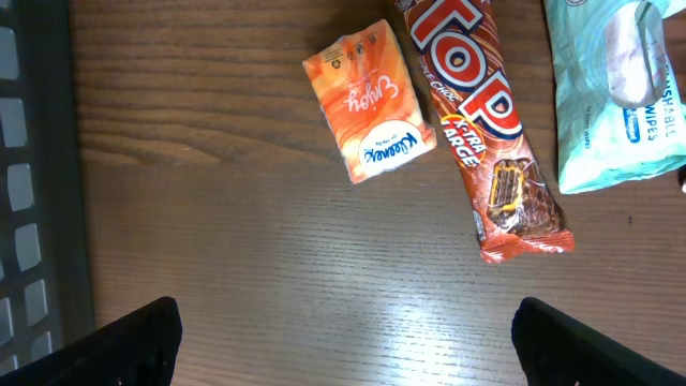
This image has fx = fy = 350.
Aligning the TCP with the pale green packet at 623,144 requires a shift to the right.
Distance from the fingertips to the orange packet at 356,71: 132 millimeters.
Along the gripper's pointing direction, the pale green packet at 623,144 lies ahead of the fingertips by 88 millimeters.
According to the wrist camera, the pale green packet at 623,144 sits relative to the claw's center line at 21 millimeters up.
